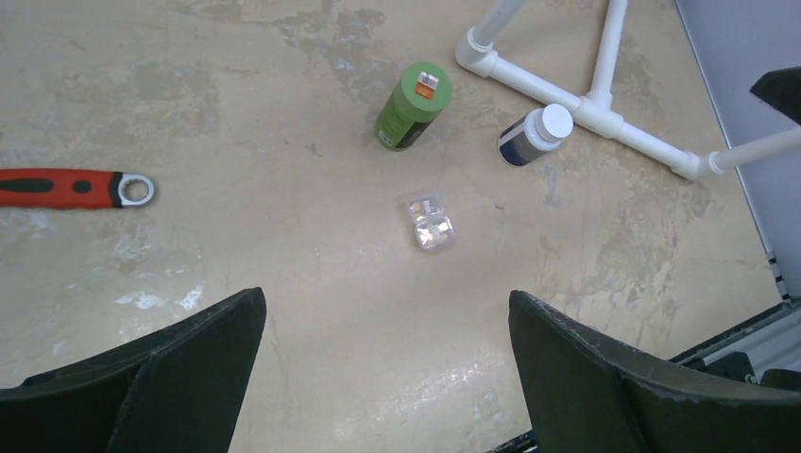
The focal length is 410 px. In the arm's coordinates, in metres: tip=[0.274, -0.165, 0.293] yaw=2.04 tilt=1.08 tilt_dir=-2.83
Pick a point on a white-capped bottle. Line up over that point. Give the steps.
White-capped bottle: pixel (532, 137)
Spot straight below the gripper: (317, 308)
Offset right in the picture ≈ 0.216 m
Offset up in the picture ≈ 0.188 m
Picture right, in the arm's axes = (cos(yaw), sin(yaw)) = (cos(2.04), sin(2.04)) = (-0.452, 0.892)
Picture up, in the arm's axes = (-sin(yaw), cos(yaw)) = (-0.892, -0.452)
Move = offset right × picture right + offset up × picture up = 0.216 × (-0.452, 0.892) + 0.188 × (-0.892, -0.452) = (-0.265, 0.108) m
New position = tip + move = (0.274, -0.165) + (-0.265, 0.108) = (0.009, -0.057) m
Length of the move = √((-0.265)² + 0.108²) = 0.286 m
Lined up to begin with (within 0.02 m)? 0.286 ≥ 0.02, so no
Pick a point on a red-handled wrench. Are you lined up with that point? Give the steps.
Red-handled wrench: pixel (34, 188)
Spot straight below the gripper: (317, 308)
Offset right in the picture ≈ -0.246 m
Offset up in the picture ≈ 0.097 m
Picture right, in the arm's axes = (cos(yaw), sin(yaw)) = (cos(2.04), sin(2.04)) = (-0.452, 0.892)
Picture up, in the arm's axes = (-sin(yaw), cos(yaw)) = (-0.892, -0.452)
Move = offset right × picture right + offset up × picture up = -0.246 × (-0.452, 0.892) + 0.097 × (-0.892, -0.452) = (0.025, -0.263) m
New position = tip + move = (0.274, -0.165) + (0.025, -0.263) = (0.299, -0.428) m
Length of the move = √(0.025² + (-0.263)²) = 0.264 m
Lined up (within 0.02 m)? 0.264 ≥ 0.02, so no
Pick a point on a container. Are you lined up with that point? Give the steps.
Container: pixel (418, 99)
Spot straight below the gripper: (317, 308)
Offset right in the picture ≈ 0.070 m
Offset up in the picture ≈ 0.184 m
Picture right, in the arm's axes = (cos(yaw), sin(yaw)) = (cos(2.04), sin(2.04)) = (-0.452, 0.892)
Picture up, in the arm's axes = (-sin(yaw), cos(yaw)) = (-0.892, -0.452)
Move = offset right × picture right + offset up × picture up = 0.070 × (-0.452, 0.892) + 0.184 × (-0.892, -0.452) = (-0.196, -0.021) m
New position = tip + move = (0.274, -0.165) + (-0.196, -0.021) = (0.078, -0.186) m
Length of the move = √((-0.196)² + (-0.021)²) = 0.197 m
Lined up (within 0.02 m)? 0.197 ≥ 0.02, so no
